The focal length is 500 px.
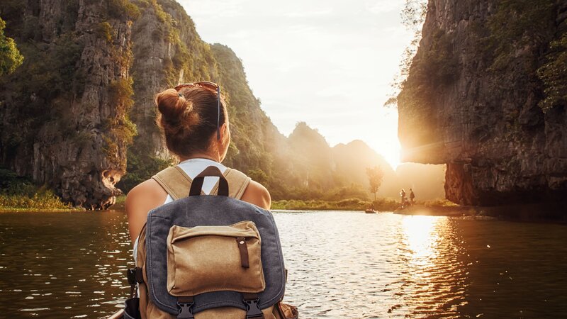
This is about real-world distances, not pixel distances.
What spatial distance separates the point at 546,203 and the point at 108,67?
42.3m

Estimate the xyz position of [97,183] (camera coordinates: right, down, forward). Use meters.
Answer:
(-18.11, 2.31, 48.28)

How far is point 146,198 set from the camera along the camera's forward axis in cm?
249

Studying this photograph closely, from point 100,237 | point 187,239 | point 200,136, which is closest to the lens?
point 187,239

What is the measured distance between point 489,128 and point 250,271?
35.7m

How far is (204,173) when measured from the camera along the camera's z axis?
2367mm

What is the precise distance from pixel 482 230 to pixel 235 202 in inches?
980

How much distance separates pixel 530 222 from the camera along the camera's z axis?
30.6m

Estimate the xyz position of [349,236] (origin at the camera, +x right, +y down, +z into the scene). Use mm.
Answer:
(3172, 3720, 24000)

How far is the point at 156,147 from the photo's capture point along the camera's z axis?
7206 centimetres

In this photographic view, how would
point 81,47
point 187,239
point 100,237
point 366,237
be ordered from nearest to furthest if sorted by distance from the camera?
point 187,239
point 100,237
point 366,237
point 81,47

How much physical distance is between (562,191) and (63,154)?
4296 cm

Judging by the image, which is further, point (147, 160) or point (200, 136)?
point (147, 160)

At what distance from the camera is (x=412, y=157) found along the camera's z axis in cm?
4384

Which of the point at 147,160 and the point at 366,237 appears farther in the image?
the point at 147,160

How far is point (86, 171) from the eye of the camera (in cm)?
4800

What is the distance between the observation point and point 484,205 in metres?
39.6

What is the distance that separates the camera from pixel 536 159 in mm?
29047

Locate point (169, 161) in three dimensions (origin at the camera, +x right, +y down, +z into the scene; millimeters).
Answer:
(-16699, 258, 72375)

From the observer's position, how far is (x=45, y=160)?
49.8 metres

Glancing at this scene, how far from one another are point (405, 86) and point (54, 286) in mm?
37123

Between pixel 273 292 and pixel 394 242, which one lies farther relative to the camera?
pixel 394 242

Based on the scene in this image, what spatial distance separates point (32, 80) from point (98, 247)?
135 ft
